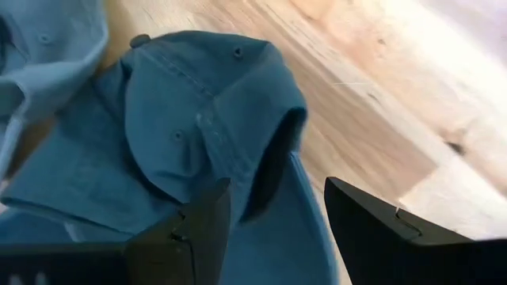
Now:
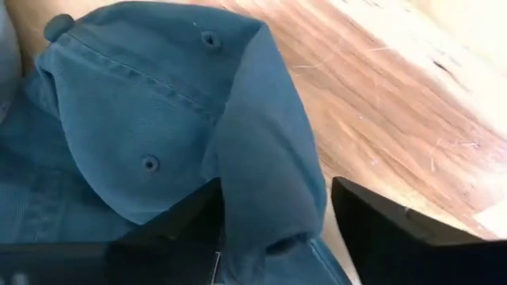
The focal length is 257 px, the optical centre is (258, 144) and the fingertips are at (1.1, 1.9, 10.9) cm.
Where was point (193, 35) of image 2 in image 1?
[228, 49]
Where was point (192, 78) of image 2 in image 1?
[218, 80]
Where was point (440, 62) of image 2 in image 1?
[371, 93]
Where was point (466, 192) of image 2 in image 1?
[391, 180]
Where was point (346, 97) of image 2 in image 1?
[319, 111]
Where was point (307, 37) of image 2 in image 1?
[297, 72]
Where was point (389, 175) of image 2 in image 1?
[344, 166]
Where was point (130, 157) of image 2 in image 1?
[166, 130]
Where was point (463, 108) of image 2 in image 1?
[387, 122]
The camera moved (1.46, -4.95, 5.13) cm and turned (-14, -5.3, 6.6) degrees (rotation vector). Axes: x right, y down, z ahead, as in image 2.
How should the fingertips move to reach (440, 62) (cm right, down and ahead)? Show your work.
Match in image 1: (371, 93)
Lens distortion: small
Without the rotation = (371, 93) rotated by (14, 5.3, -6.6) degrees = (401, 2)
Disparity in y = 2 − 62 = -60 px
Pixels from centre = 2 − 144 = -142 px
Depth = (focal length × move down − pixels from centre × move ahead) ÷ disparity = (257 × (-4.95) − (-142) × 5.13) ÷ (-60) = (-1272.15 − (-728.46)) ÷ (-60) = -543.69 ÷ (-60) = 9.1 cm
Right of the camera = (x − centre x) × depth ÷ focal length = (440 − 258) × 9.1 ÷ 257 = 6.4 cm
Down from the camera = (y − centre y) × depth ÷ focal length = (62 − 144) × 9.1 ÷ 257 = -2.9 cm
Offset = (right, down, depth) − fingertips = (6.4, -2.9, 9.1) − (1.1, 1.9, 10.9) = (5.3, -4.8, -1.8) cm
If I closed now, would that point be between the fingertips? no
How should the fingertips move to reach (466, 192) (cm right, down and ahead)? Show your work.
Match in image 1: (391, 180)
Lens distortion: small
Without the rotation = (391, 180) rotated by (14, 5.3, -6.6) degrees = (423, 99)
Disparity in y = 99 − 192 = -93 px
Pixels from centre = 99 − 144 = -45 px
Depth = (focal length × move down − pixels from centre × move ahead) ÷ disparity = (257 × (-4.95) − (-45) × 5.13) ÷ (-93) = (-1272.15 − (-230.85)) ÷ (-93) = -1041.3 ÷ (-93) = 11.2 cm
Right of the camera = (x − centre x) × depth ÷ focal length = (466 − 258) × 11.2 ÷ 257 = 9.1 cm
Down from the camera = (y − centre y) × depth ÷ focal length = (192 − 144) × 11.2 ÷ 257 = 2.1 cm
Offset = (right, down, depth) − fingertips = (9.1, 2.1, 11.2) − (1.1, 1.9, 10.9) = (8.0, 0.2, 0.3) cm
If I closed now, would that point be between the fingertips? no
